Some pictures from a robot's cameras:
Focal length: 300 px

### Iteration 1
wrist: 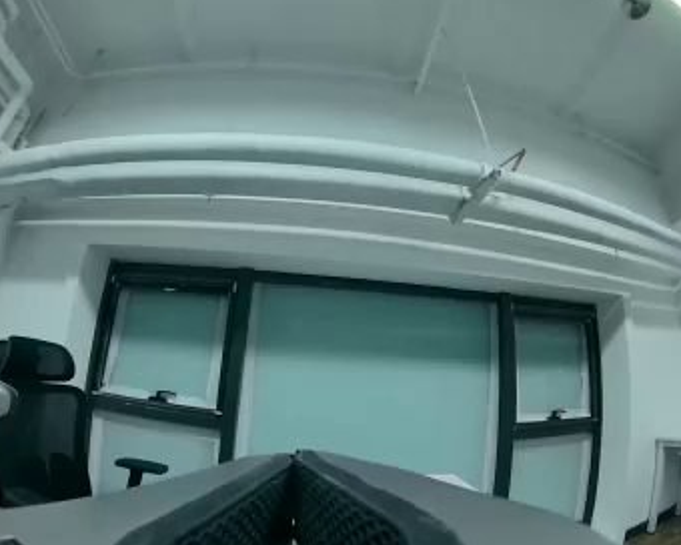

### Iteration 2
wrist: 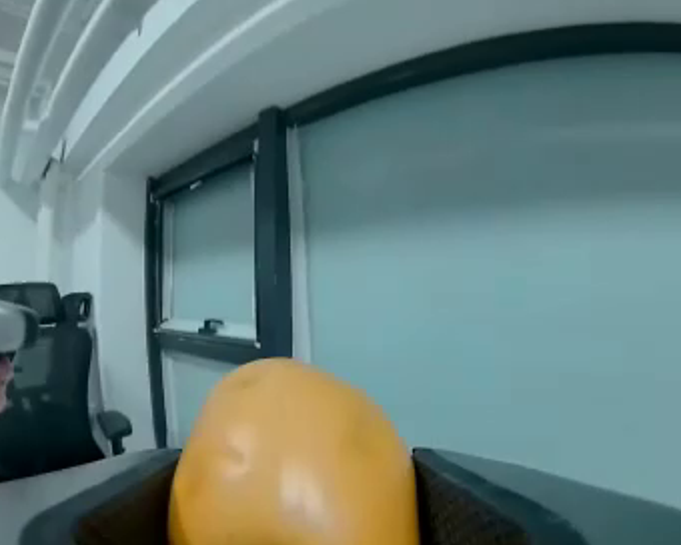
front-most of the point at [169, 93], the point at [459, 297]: the point at [459, 297]
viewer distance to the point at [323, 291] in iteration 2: 1.05 metres
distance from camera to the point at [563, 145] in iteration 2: 0.70 metres
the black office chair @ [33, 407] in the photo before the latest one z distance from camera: 0.72 metres
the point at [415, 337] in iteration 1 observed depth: 1.91 metres
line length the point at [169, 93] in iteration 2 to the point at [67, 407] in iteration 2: 1.28 metres
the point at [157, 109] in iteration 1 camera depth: 1.73 metres
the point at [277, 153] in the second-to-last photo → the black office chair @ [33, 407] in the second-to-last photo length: 1.39 metres
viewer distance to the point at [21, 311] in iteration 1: 1.22 metres
